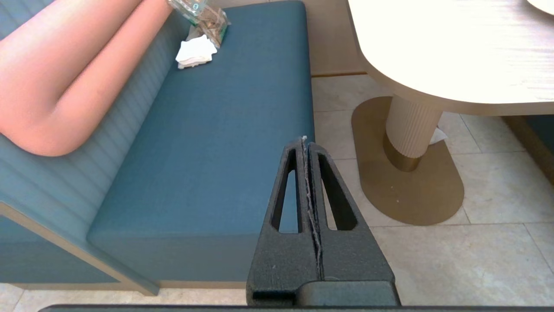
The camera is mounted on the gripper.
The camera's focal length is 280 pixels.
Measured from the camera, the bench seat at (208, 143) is 29.8 inches away.
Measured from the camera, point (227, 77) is 37.4 inches away.
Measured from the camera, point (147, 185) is 27.2 inches away.
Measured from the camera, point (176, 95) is 36.4 inches away.
